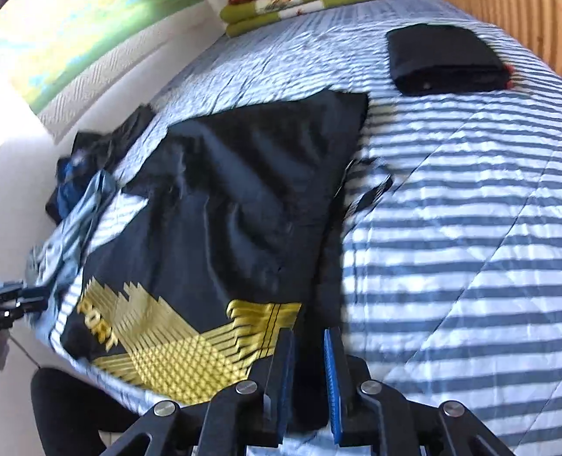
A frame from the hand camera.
| nearer item, the spot at 140,211 vs the spot at 360,366 | the spot at 360,366 |
| nearer item, the spot at 261,109 vs the spot at 477,320 | the spot at 477,320 |
| nearer item, the spot at 360,345 vs the spot at 270,42 | the spot at 360,345 |
| measured depth of the spot at 369,359 | 6.1in |
| Distance (the spot at 360,366, the spot at 477,320) | 4.5in |
| the spot at 261,109 to the spot at 369,359 straight line | 15.6in |
